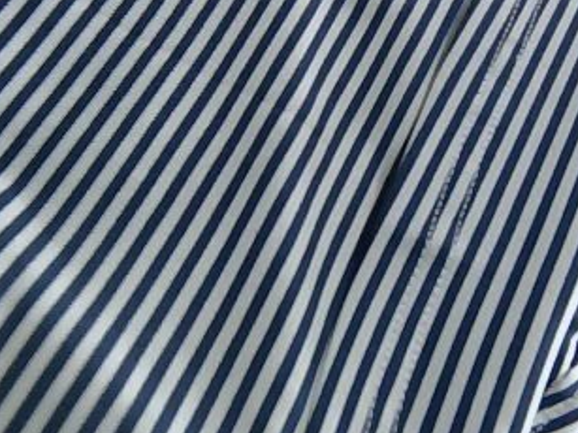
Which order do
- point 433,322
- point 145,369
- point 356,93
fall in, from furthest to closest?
point 356,93 > point 433,322 > point 145,369

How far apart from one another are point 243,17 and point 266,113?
1.18 inches

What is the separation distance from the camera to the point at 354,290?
202 millimetres

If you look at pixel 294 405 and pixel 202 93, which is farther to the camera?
pixel 202 93

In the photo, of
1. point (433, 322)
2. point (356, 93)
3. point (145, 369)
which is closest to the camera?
point (145, 369)

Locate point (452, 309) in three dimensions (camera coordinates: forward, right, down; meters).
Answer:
(0.203, 0.038, 0.022)

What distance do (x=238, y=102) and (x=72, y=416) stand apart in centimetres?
8.8

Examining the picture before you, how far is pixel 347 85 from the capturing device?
230 millimetres

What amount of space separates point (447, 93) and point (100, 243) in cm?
10.1

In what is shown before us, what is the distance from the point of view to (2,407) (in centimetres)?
16.9

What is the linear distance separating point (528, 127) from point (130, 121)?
105mm

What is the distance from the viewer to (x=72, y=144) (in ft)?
0.66

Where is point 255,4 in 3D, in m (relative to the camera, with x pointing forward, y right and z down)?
(0.232, -0.009, -0.056)

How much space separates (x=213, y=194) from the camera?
204 mm

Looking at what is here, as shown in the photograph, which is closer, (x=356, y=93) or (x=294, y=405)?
(x=294, y=405)

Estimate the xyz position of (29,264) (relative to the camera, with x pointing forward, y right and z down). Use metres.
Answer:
(0.180, -0.054, 0.010)

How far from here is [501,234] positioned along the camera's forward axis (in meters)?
0.22

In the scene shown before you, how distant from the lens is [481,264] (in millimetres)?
211

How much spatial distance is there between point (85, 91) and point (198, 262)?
0.05m

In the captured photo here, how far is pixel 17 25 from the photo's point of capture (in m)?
0.21

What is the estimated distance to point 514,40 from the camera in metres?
0.25

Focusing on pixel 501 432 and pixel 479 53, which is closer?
pixel 501 432

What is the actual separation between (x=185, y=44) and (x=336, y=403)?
0.10m
